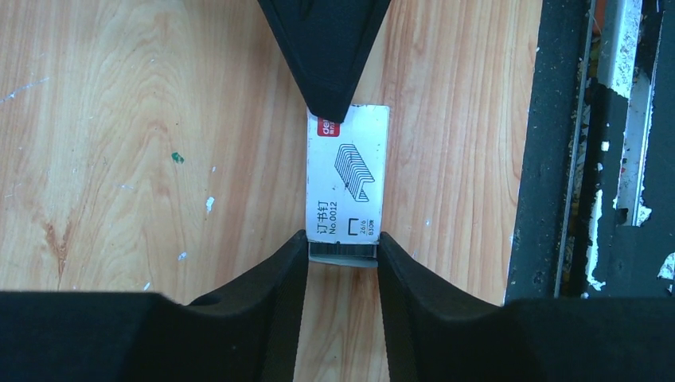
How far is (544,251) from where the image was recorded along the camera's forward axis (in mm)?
175

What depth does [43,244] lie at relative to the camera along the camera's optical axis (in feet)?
0.500

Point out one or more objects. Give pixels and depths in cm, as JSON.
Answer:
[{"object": "small white box", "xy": [348, 179], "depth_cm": 13.4}]

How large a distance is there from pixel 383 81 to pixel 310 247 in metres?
0.080

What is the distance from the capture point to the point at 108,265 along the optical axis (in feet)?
0.500

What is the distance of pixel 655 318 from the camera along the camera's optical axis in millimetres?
32

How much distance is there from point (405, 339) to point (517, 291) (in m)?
0.121

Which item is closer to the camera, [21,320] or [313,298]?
[21,320]

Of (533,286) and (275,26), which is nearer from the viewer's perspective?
(275,26)

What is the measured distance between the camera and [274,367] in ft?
0.257

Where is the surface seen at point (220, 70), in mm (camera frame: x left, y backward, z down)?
(55, -154, -56)

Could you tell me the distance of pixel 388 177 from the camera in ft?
0.506

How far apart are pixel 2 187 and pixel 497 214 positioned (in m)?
0.222

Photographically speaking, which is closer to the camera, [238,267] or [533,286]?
[238,267]

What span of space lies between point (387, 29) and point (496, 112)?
6.2 cm

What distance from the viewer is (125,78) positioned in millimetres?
154

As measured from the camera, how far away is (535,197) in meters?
0.175

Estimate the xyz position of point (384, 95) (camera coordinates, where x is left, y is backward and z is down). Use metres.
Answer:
(-0.019, -0.155, -0.044)
